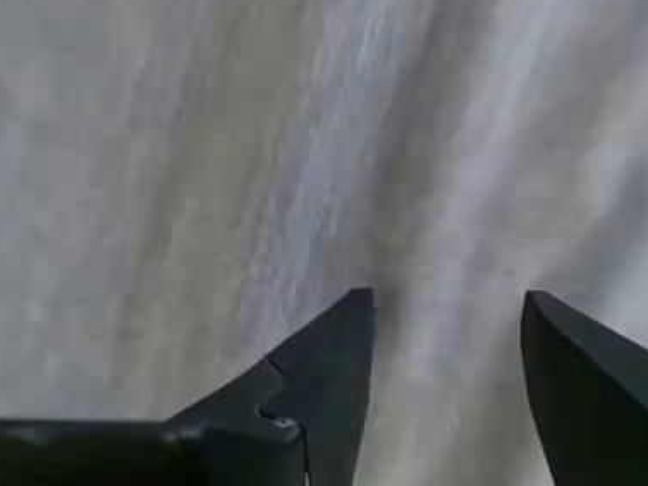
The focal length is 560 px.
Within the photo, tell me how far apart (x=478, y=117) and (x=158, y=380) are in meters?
0.084

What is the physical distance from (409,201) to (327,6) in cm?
4.0

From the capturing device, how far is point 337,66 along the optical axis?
0.342 ft

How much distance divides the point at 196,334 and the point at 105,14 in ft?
0.202

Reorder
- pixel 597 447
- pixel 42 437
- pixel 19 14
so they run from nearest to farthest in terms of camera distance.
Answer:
pixel 42 437
pixel 597 447
pixel 19 14

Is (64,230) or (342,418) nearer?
(342,418)

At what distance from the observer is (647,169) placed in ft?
0.368

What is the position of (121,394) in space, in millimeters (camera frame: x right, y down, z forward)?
(-40, 30, 118)

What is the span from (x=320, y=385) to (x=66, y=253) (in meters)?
0.066

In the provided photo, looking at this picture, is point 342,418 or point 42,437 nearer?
point 42,437

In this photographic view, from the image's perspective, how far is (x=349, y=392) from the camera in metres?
0.080

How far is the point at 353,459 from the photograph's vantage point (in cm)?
8.6

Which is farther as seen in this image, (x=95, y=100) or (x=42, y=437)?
(x=95, y=100)

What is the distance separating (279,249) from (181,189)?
22 millimetres

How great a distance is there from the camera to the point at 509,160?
0.361ft

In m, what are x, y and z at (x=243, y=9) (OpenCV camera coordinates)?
(-0.014, -0.042, 0.101)

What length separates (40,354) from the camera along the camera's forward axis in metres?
0.115

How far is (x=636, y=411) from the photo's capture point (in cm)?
6.0

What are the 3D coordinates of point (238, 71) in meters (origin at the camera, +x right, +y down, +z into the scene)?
(-0.016, -0.032, 0.104)

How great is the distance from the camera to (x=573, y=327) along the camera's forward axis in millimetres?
83

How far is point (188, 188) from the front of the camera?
0.109 meters

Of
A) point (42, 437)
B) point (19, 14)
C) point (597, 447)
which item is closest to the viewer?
point (42, 437)

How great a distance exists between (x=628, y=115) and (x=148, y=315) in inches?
4.17
